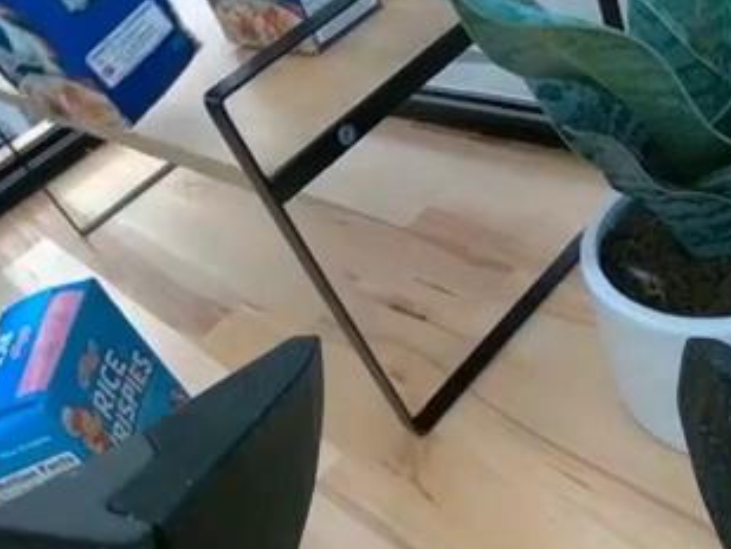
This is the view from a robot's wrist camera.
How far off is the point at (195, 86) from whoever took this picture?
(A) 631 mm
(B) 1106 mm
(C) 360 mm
C
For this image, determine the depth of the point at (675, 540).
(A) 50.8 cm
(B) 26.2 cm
B
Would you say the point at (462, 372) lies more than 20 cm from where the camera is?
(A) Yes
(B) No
A
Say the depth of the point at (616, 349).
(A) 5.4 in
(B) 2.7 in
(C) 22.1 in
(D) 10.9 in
D
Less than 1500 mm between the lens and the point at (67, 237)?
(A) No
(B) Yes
B
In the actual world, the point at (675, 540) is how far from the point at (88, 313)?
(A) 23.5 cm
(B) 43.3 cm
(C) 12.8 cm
A
